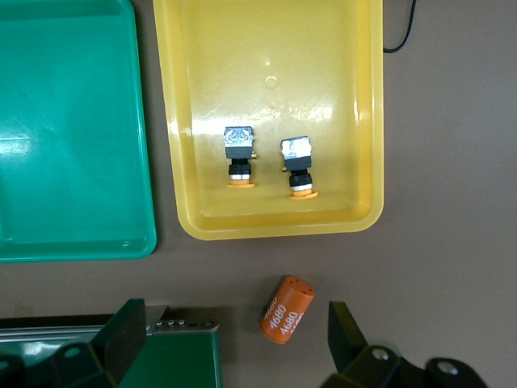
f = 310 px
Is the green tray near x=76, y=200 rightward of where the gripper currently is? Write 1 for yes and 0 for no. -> 0
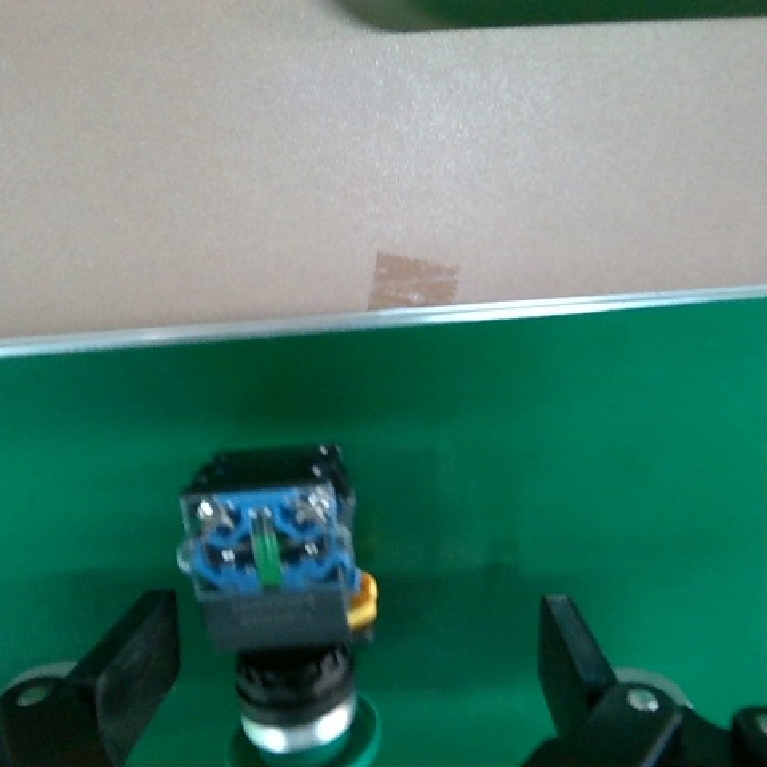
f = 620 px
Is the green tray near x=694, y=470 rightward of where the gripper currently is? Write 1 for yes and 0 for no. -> 1
